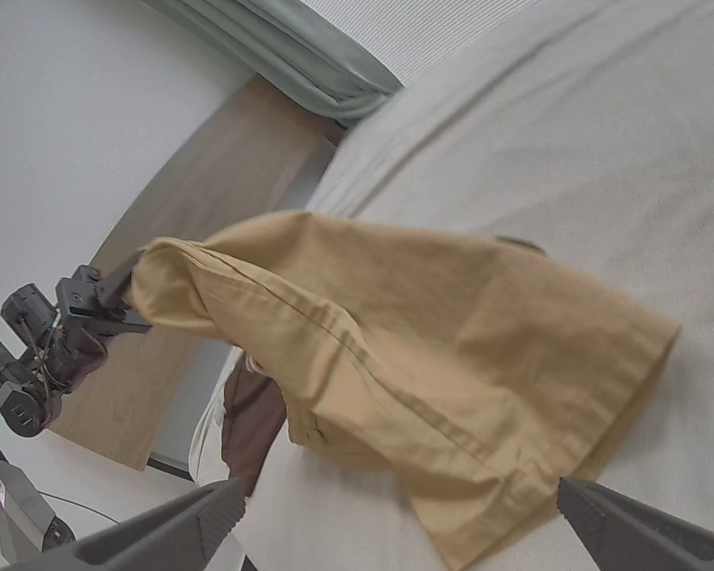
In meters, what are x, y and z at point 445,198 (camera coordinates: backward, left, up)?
(-0.470, -0.126, 0.128)

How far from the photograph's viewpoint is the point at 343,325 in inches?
10.83

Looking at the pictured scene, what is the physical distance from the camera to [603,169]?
0.261 meters

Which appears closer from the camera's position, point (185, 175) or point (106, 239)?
point (106, 239)

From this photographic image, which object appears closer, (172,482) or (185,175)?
(172,482)

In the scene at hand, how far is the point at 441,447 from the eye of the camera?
0.654 feet

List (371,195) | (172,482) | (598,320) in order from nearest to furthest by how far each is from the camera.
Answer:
(598,320) < (371,195) < (172,482)

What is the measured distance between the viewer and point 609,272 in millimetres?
212

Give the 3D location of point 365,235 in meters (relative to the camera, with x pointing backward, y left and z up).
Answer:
(-0.281, -0.006, 0.041)

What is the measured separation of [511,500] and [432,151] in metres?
0.584

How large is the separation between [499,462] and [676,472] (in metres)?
0.107

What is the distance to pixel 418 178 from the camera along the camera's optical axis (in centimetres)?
58.1

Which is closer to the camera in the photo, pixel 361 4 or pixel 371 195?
pixel 371 195

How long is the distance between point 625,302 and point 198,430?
3.148 ft

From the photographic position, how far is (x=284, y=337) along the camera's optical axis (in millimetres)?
283

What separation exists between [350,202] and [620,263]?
2.167 ft

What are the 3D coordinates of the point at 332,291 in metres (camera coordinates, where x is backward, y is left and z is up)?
(-0.302, 0.023, -0.005)

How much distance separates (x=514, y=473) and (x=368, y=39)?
1.452m

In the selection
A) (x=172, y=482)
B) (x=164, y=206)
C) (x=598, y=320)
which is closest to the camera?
(x=598, y=320)

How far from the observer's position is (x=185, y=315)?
29.6 centimetres

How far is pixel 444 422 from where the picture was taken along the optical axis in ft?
0.665

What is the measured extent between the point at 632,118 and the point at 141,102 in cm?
138.9

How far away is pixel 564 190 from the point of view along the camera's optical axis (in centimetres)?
29.1
